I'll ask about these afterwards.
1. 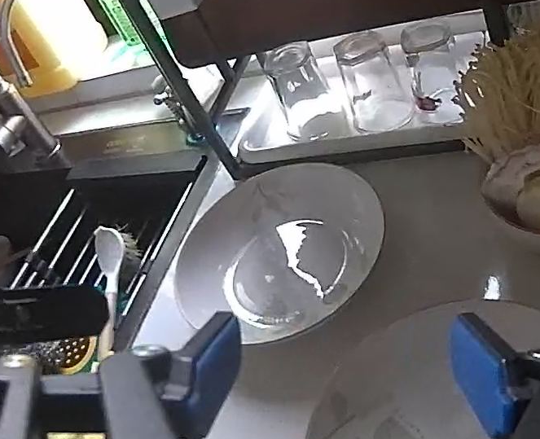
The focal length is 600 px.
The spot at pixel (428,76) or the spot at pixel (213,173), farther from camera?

the spot at pixel (213,173)

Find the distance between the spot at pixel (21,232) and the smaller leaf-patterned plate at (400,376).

around 0.803 m

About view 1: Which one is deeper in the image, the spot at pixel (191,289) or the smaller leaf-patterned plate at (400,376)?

the spot at pixel (191,289)

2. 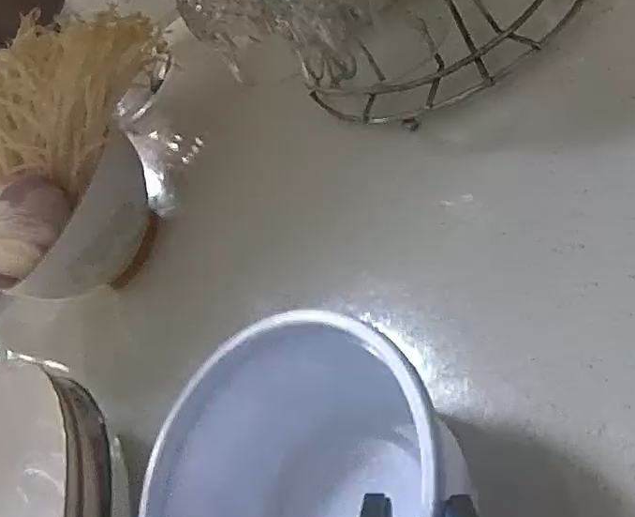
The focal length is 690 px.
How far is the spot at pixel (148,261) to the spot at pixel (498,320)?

around 0.230 m

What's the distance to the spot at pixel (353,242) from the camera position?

around 0.284 m

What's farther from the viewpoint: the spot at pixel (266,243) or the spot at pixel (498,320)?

the spot at pixel (266,243)

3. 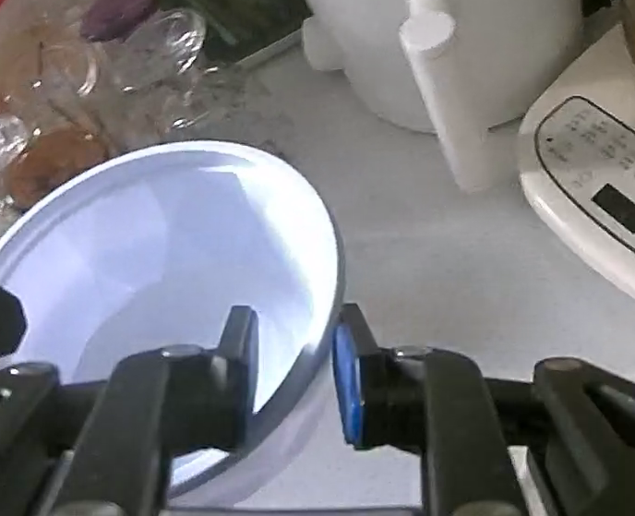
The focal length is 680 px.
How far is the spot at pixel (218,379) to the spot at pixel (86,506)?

around 0.043 m

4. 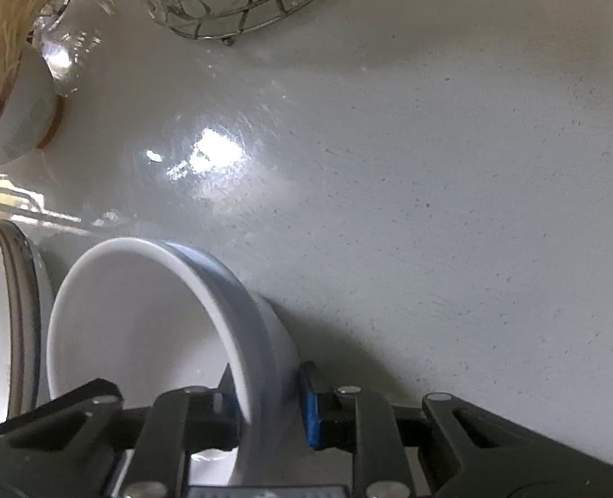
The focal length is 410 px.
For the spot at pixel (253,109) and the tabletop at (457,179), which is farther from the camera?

the spot at pixel (253,109)

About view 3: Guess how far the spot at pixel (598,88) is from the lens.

around 0.340 m

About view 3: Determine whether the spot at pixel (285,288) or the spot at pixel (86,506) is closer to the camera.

the spot at pixel (86,506)

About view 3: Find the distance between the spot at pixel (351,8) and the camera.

around 0.333 m

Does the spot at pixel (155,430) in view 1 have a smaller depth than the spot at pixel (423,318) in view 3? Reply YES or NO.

YES

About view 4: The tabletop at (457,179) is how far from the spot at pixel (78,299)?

around 0.162 m

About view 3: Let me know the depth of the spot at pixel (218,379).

around 0.102 m

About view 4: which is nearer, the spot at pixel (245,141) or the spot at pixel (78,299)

the spot at pixel (78,299)

